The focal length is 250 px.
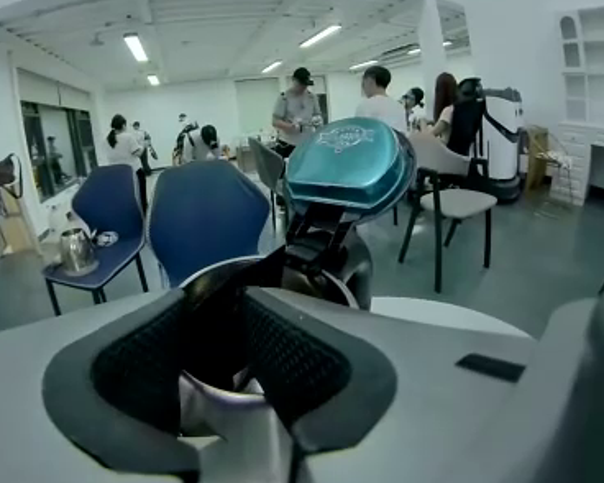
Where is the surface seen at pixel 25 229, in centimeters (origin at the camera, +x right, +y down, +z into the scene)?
(-309.8, 11.3, 175.4)

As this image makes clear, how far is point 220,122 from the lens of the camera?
5.272 metres

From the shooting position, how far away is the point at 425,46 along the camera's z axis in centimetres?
289.8

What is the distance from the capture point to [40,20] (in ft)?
3.544

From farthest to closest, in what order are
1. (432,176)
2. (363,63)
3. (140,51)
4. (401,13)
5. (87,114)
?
(363,63) → (87,114) → (401,13) → (140,51) → (432,176)

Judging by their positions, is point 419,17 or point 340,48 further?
point 340,48

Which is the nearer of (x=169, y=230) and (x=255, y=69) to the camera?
(x=169, y=230)

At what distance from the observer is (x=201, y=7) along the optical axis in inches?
89.77

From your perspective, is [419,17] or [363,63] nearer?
[419,17]

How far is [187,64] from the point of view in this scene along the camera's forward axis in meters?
3.996

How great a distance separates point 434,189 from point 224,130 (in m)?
5.365

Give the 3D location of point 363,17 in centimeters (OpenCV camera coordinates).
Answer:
(156.0, -413.2, 372.6)

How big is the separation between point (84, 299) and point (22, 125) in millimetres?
3047

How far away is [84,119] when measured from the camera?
158.68 inches

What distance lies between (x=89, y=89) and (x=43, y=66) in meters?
1.814

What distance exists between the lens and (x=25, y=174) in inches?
79.84

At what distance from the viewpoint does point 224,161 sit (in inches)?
36.41

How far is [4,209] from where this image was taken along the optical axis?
3.538 feet

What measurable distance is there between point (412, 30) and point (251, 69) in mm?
3932

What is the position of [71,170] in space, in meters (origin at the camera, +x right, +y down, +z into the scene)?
(-5.384, -1.405, 4.018)

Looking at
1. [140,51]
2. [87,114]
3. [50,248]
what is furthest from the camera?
[87,114]

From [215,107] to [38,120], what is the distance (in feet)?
13.124

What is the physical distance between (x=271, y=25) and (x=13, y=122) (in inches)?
183.00
